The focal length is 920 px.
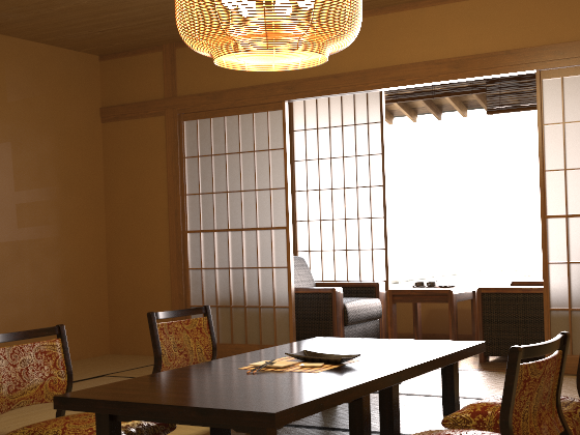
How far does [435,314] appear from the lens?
7987mm

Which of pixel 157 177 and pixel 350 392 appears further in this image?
pixel 157 177

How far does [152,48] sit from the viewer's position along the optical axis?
7.48 m

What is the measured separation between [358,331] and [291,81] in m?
2.06

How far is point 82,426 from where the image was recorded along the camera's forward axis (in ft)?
12.7

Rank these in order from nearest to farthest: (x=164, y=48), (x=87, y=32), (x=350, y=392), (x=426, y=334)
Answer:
(x=350, y=392) < (x=87, y=32) < (x=164, y=48) < (x=426, y=334)

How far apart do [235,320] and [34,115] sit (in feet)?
12.6

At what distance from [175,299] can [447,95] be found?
294 centimetres

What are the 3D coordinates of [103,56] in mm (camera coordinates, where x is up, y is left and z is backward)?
(1342, 1556, -7764)

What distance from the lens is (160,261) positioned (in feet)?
24.4

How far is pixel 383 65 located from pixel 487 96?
68.9 inches

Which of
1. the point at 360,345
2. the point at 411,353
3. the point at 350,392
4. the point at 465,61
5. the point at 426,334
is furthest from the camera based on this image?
the point at 426,334

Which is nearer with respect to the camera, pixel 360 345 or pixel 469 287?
pixel 360 345

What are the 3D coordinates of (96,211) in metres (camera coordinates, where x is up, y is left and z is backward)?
(0.05, 1.60, -7.68)

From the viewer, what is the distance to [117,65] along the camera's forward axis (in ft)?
25.2

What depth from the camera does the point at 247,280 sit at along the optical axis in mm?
9997

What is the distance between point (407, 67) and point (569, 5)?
1139mm

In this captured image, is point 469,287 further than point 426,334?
No

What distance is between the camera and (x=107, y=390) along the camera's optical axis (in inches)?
140

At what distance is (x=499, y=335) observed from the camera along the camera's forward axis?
6.31 metres

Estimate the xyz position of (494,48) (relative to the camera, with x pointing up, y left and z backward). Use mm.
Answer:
(1105, -1336, -5973)

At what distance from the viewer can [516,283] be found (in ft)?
23.0

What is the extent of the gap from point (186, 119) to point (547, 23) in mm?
2932
